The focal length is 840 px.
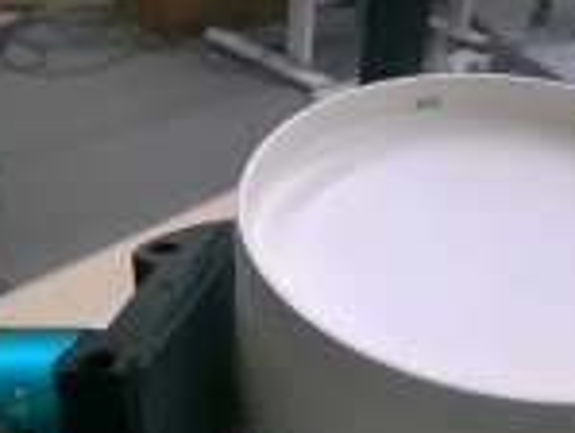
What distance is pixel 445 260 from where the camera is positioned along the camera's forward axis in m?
0.09

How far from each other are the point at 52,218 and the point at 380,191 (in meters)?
1.70

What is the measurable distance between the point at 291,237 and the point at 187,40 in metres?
2.60

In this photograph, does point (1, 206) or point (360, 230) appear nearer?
point (360, 230)

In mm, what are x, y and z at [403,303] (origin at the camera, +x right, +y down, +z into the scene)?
(12, 9, 83)

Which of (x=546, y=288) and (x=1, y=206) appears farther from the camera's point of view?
(x=1, y=206)

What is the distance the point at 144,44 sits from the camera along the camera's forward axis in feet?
8.44

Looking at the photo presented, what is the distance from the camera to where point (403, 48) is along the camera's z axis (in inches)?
55.72

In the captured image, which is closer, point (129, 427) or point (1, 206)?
point (129, 427)

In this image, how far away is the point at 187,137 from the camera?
207.7 centimetres

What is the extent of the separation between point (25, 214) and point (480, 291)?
5.699ft

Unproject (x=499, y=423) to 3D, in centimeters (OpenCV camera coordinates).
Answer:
(1.9, 1.8, 7.1)

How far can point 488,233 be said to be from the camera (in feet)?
0.30

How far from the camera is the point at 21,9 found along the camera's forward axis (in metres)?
2.72

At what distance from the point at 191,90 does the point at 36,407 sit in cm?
226.9

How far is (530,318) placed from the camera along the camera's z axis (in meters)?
0.08

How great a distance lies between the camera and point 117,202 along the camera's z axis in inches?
70.64

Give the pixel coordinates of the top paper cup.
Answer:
(511, 392)
